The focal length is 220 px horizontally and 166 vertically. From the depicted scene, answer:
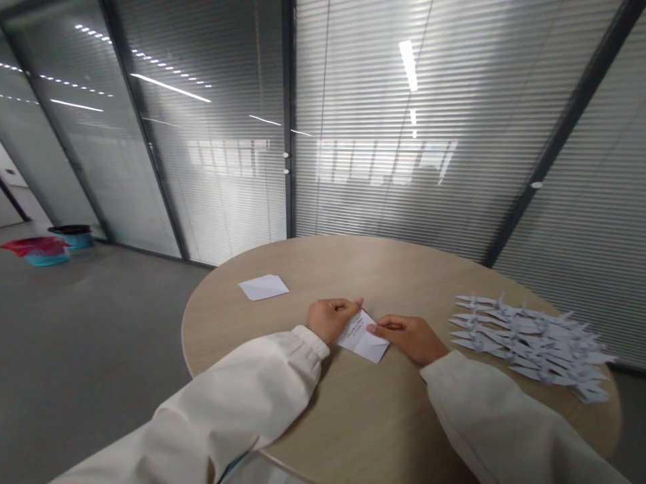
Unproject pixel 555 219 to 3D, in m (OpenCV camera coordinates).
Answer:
(0.973, -0.125, 0.893)

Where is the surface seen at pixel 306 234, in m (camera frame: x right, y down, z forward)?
(-0.107, -0.065, 1.380)

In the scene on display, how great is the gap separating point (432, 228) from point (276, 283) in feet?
3.036

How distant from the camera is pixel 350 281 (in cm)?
57.7

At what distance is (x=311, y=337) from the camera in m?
0.295

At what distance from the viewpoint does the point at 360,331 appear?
34.0cm

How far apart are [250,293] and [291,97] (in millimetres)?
1220

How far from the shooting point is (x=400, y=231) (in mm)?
1168

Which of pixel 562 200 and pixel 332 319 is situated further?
pixel 562 200

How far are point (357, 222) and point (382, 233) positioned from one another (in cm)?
16.3

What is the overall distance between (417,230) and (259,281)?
921 mm

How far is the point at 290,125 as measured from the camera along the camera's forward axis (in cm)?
108.7

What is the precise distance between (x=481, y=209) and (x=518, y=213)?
0.147 meters

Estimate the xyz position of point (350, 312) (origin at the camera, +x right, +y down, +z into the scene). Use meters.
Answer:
(0.044, 0.147, 0.336)

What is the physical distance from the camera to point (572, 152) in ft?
2.595

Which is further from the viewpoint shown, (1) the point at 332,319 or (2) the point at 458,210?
(2) the point at 458,210

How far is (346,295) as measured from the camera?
1.647ft

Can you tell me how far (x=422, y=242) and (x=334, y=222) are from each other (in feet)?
1.659

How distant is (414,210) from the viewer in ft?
3.716

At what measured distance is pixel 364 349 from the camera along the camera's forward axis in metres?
0.332
